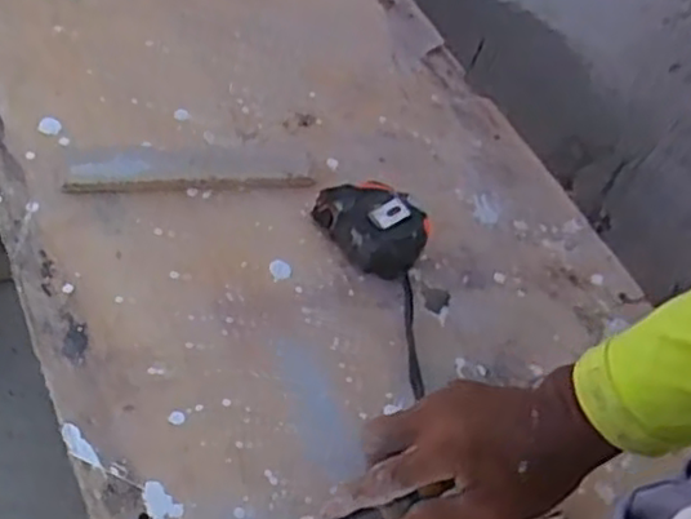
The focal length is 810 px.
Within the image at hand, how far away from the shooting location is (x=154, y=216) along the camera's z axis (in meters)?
0.665

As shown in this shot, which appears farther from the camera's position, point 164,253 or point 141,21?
point 141,21

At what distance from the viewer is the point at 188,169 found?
69.1 cm

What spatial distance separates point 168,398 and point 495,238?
33.1cm

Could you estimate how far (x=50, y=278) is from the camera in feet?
1.999

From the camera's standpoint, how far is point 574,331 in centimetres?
69.7

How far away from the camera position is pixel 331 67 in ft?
2.747

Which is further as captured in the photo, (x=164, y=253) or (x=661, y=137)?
(x=661, y=137)

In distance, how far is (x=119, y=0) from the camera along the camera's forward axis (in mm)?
838

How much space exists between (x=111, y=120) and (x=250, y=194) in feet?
0.487

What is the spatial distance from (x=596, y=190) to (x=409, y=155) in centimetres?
30.7

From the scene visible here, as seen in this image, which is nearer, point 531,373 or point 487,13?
point 531,373

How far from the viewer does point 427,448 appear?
1.461 feet

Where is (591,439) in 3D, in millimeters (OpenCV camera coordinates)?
(127, 96, 449)

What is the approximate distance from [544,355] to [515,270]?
8.4 centimetres

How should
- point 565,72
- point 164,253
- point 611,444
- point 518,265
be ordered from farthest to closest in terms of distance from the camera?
1. point 565,72
2. point 518,265
3. point 164,253
4. point 611,444

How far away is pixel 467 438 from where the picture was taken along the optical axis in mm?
439

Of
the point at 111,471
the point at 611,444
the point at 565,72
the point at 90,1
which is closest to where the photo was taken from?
the point at 611,444

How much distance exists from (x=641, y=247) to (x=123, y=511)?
650 mm

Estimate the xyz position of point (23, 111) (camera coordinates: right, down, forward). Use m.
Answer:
(-0.289, -0.133, 0.708)

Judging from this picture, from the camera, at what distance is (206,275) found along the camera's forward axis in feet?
2.118

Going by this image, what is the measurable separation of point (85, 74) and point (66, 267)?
0.745 feet

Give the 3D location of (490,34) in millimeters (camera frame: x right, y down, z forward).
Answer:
(172, -275, 1079)
